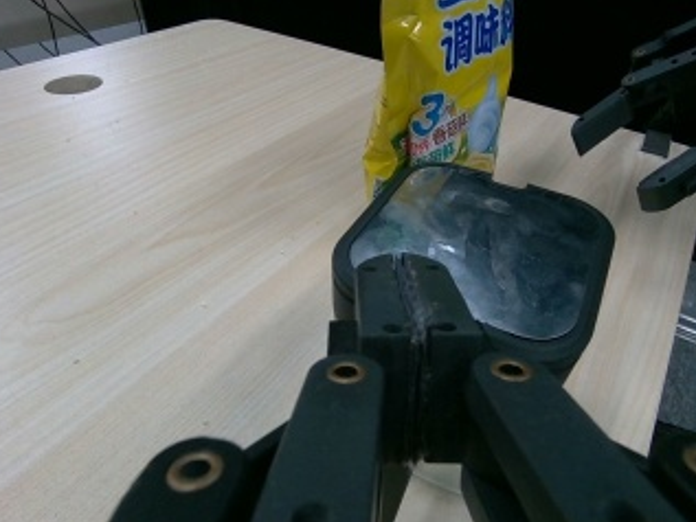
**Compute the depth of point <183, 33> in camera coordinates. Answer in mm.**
~581 mm.

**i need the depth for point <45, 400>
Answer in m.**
~0.197 m.

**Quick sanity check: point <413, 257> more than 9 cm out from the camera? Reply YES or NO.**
YES.

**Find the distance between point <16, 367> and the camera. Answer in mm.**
~209 mm.

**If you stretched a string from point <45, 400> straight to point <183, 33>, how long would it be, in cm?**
~51.5 cm.

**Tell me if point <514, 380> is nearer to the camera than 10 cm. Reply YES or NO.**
YES.

